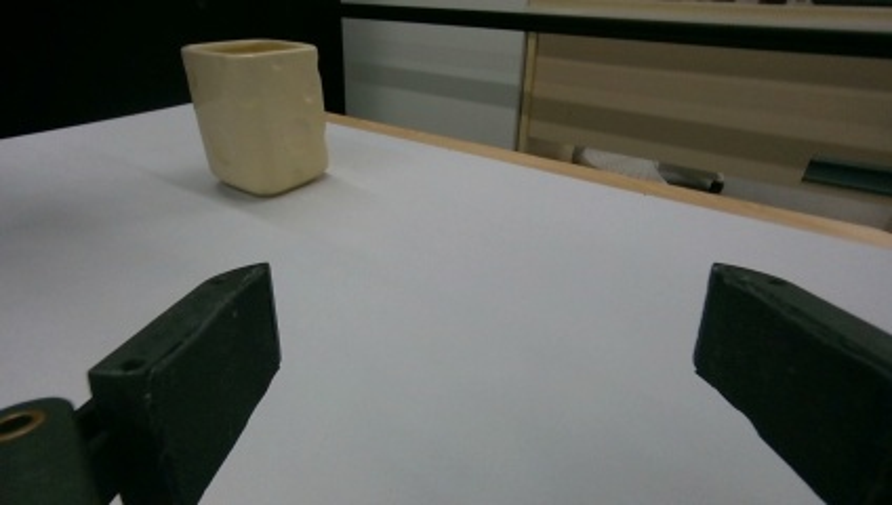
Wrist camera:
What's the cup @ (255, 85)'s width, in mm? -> 97 millimetres
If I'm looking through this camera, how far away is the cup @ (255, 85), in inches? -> 12.8 inches
